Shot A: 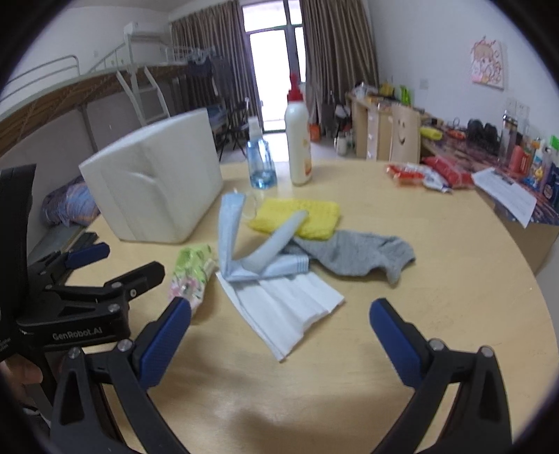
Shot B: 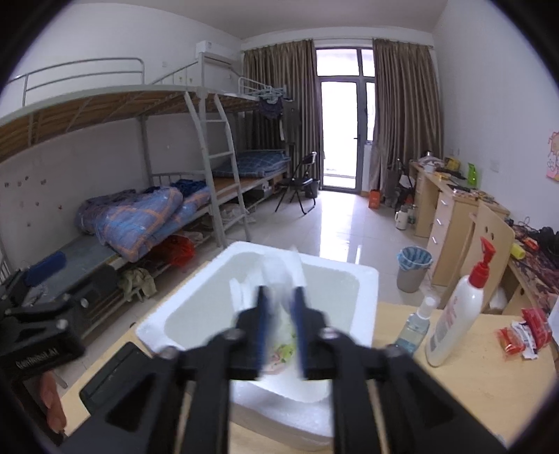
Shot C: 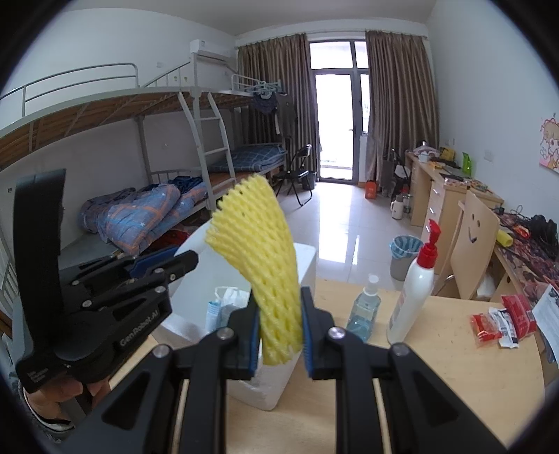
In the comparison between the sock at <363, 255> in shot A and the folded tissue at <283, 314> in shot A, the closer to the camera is the folded tissue.
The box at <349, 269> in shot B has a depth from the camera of 0.21 m.
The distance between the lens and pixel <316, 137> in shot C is 3.20 m.
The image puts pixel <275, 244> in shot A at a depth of 0.22 m.
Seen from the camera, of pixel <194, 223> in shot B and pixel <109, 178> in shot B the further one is pixel <194, 223> in shot B.
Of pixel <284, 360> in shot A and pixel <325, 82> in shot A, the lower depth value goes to pixel <284, 360> in shot A.
